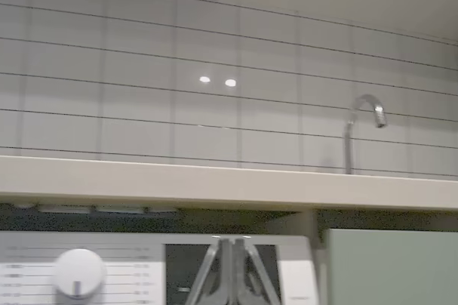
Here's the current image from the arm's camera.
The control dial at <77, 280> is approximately 5.5 cm in width.
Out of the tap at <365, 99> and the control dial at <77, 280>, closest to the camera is the control dial.
